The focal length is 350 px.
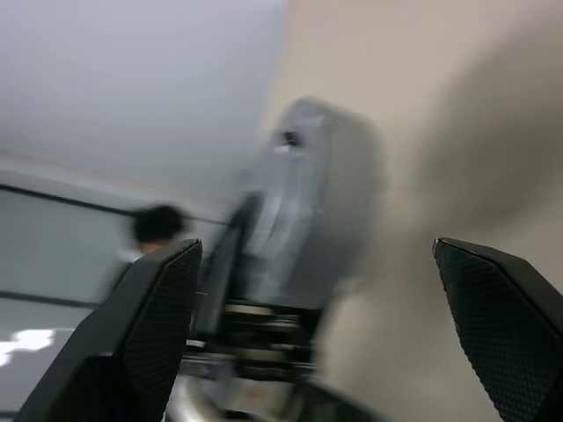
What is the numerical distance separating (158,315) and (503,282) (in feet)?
0.23

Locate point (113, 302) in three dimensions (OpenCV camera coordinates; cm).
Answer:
(-3.1, 1.7, 6.5)

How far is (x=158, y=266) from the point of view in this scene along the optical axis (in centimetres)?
7.5

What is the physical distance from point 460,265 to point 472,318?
0.01m

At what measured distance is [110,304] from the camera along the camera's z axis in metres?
0.07

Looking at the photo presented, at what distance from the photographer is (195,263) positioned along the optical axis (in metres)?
0.10

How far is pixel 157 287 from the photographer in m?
0.07

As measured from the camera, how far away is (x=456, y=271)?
0.296 ft

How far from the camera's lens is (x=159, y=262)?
7.7cm

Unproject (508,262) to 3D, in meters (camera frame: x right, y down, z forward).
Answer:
(0.050, 0.011, 0.075)

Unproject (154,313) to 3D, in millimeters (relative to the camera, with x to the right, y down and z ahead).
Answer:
(-24, 20, 68)

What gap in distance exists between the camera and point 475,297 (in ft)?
0.27

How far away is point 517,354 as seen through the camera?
67 mm

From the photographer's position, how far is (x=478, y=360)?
7.9cm
